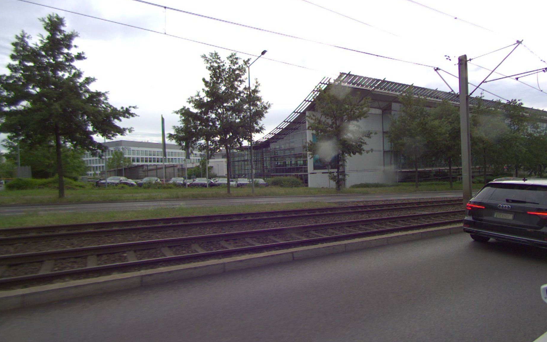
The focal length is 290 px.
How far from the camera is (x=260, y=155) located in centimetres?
6632

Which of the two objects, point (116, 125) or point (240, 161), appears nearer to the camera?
point (116, 125)

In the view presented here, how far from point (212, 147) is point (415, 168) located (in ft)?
87.6

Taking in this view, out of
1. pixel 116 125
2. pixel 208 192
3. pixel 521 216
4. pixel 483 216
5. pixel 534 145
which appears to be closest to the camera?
pixel 521 216

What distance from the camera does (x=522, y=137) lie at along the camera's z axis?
50.4 metres

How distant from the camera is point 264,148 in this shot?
66441 mm

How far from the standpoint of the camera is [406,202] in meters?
16.6

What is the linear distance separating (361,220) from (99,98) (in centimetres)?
2251

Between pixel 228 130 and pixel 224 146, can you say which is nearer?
pixel 228 130

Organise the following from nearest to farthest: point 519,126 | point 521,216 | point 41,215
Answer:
point 521,216 → point 41,215 → point 519,126

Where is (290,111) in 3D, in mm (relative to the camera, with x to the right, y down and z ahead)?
(2966, -9950, 51443)

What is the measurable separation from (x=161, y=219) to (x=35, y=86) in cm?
1613

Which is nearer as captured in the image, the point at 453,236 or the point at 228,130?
the point at 453,236

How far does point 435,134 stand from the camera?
1381 inches

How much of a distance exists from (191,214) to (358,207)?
8.06 metres

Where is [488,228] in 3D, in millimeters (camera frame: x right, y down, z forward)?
(3632, 939, 4989)

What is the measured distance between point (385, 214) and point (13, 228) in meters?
11.0

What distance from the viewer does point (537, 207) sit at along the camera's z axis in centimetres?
471

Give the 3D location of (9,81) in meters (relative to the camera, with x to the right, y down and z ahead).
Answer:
(-15.59, -5.08, 17.21)

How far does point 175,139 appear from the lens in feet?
79.6

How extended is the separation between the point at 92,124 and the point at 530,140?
6341cm

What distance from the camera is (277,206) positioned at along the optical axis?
13.3 m

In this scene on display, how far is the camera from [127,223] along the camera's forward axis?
29.9 feet
